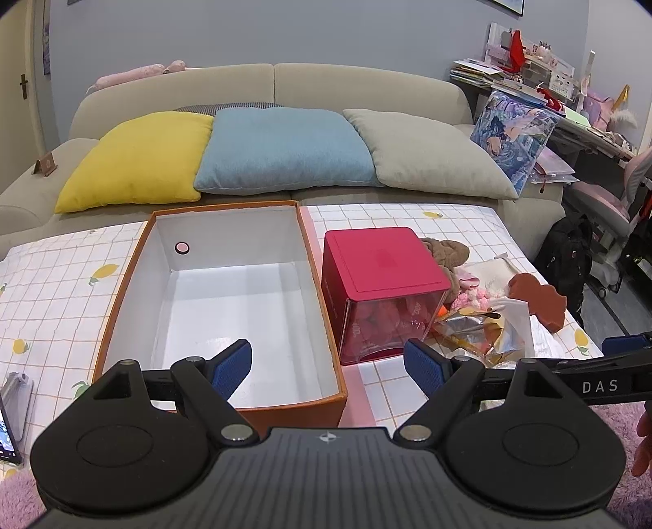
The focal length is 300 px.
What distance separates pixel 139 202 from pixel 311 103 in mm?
898

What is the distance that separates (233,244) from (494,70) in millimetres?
1601

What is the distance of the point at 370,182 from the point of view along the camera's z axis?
0.74 meters

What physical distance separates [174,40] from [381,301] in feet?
5.12

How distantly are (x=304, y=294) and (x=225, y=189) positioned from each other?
1.177 ft

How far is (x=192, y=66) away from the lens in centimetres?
112.8

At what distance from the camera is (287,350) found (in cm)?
38.7

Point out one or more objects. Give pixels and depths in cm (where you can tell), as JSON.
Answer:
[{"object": "sofa", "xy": [285, 94], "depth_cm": 115.9}, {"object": "empty orange box", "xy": [122, 293], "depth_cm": 28.7}, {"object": "phone", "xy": [5, 435]}, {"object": "cluttered desk", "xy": [550, 81], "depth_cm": 118.5}]

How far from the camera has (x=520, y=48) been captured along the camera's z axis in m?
1.12

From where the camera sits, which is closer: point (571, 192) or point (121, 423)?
point (121, 423)

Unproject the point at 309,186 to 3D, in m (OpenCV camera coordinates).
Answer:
(-0.037, -0.205, 0.717)

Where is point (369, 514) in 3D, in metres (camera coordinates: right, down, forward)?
(0.007, 0.040, 0.038)

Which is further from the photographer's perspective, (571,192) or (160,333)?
(571,192)

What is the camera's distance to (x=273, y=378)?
35.5 centimetres

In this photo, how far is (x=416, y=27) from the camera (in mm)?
1183

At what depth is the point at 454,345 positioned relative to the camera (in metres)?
0.38

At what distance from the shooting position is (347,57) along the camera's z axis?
4.126 ft

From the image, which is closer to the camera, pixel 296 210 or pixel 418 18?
pixel 296 210
